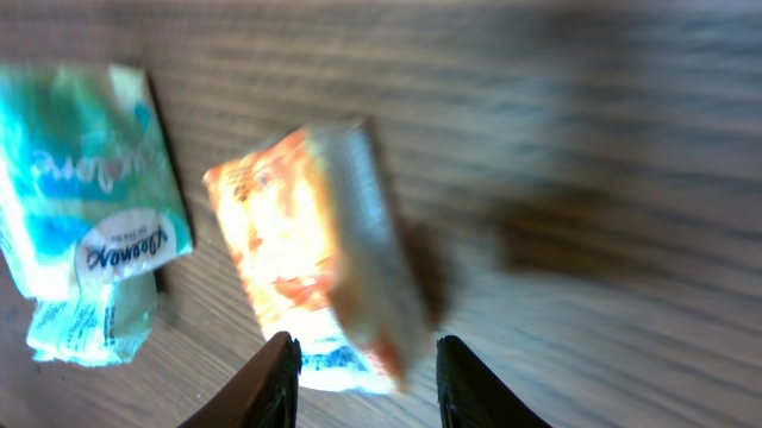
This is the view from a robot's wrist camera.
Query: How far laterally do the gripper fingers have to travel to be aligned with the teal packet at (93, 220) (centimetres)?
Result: 9.5 cm to the left.
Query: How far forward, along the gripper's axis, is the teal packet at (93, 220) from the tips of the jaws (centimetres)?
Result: Roughly 4.3 cm.
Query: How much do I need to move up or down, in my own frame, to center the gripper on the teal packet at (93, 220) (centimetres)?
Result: 1.5 cm up.
